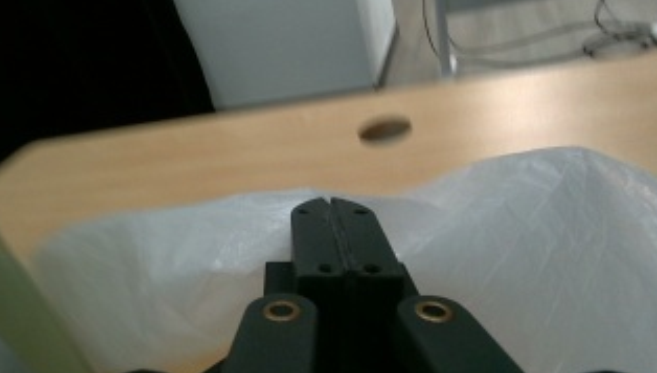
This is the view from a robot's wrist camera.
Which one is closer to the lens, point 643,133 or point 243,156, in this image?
point 643,133
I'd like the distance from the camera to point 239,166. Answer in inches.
~17.3 in
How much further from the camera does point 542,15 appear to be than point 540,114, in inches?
~71.7 in
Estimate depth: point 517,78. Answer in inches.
~17.7 in
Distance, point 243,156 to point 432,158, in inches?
~7.4 in
